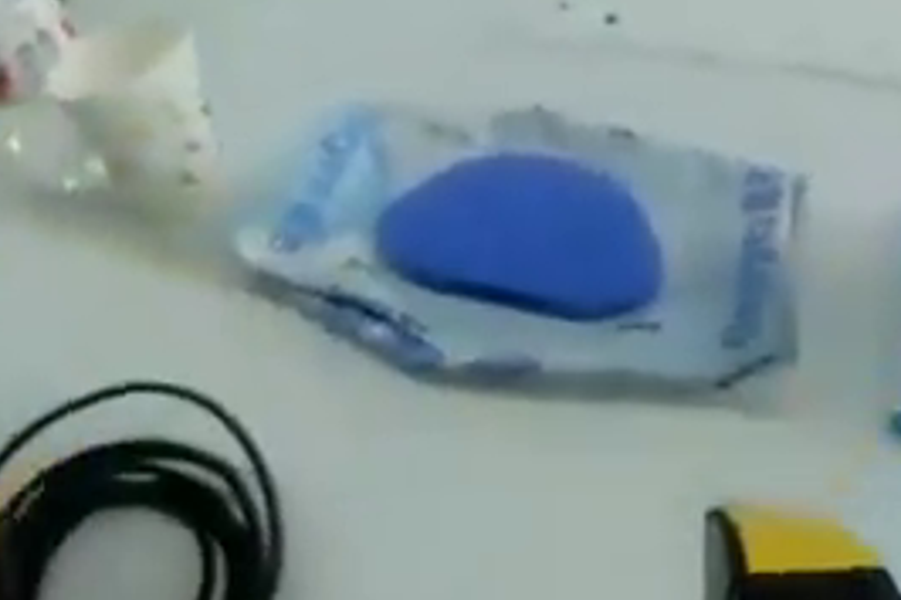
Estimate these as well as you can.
* **true width of the white paper cup near 164,150:** 5.8 cm.
* **estimated depth of the white paper cup near 164,150:** 31.6 cm.
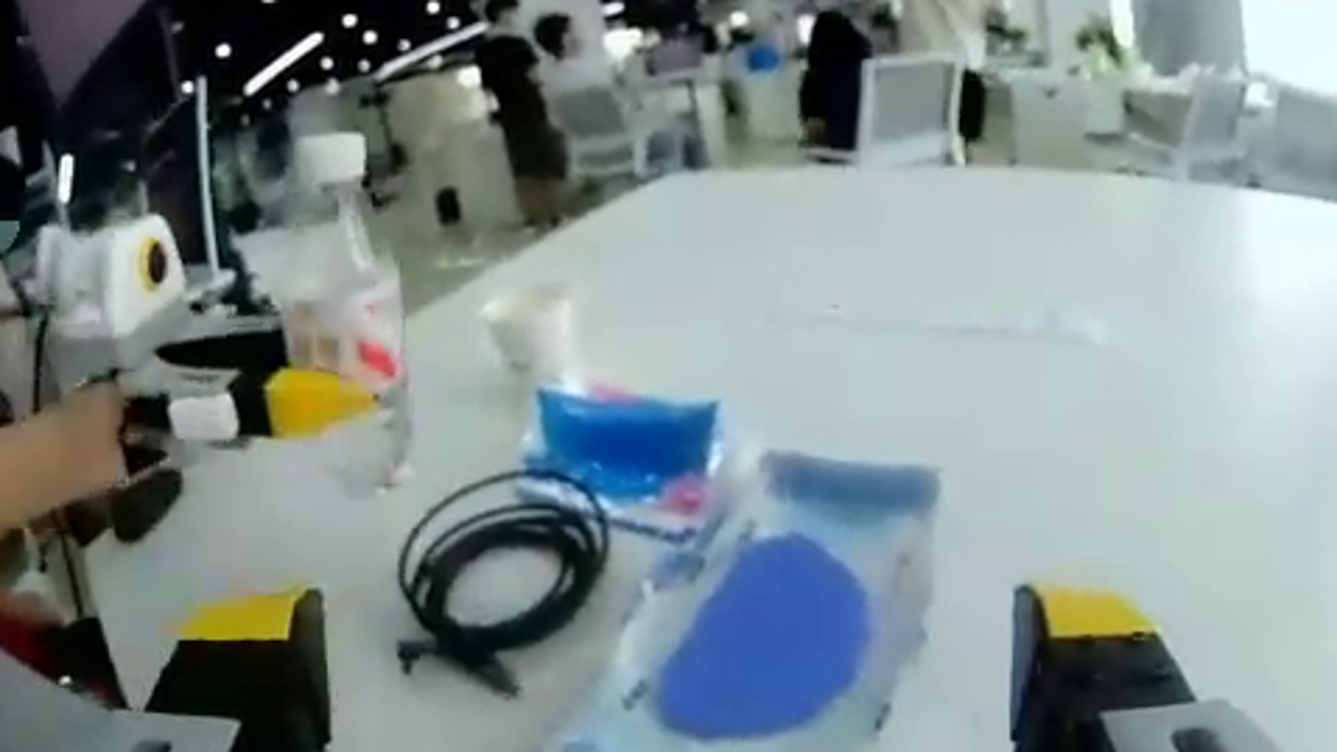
* **true width of the cup near 530,320:** 5.8 cm.
* **estimated depth of the cup near 530,320:** 41.6 cm.
